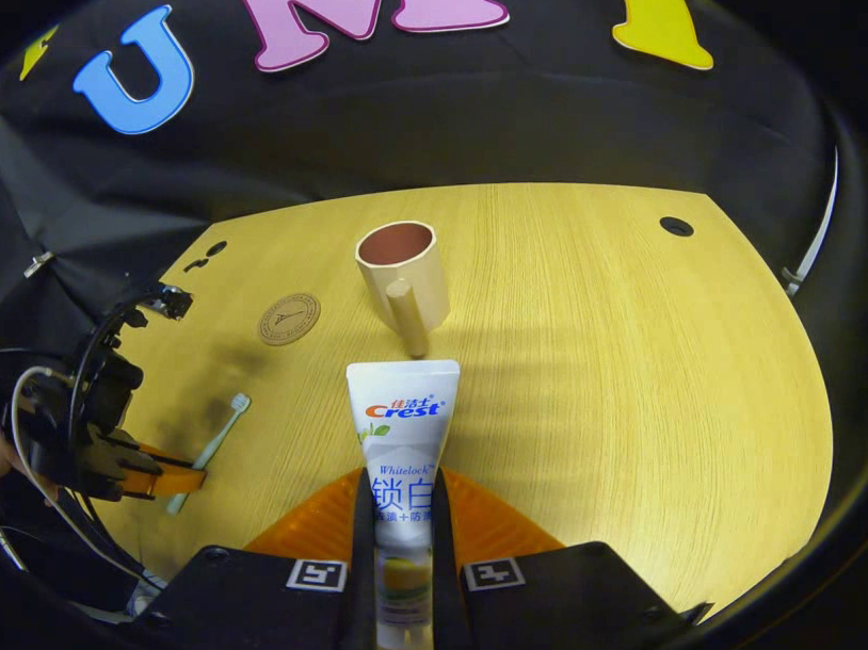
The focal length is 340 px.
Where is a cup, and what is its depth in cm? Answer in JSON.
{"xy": [399, 248], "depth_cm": 33.9}
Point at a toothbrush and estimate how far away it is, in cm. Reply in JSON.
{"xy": [242, 400], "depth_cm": 32.6}
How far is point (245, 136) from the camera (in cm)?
49.5
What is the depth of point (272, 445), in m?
0.285
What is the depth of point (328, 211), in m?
0.610
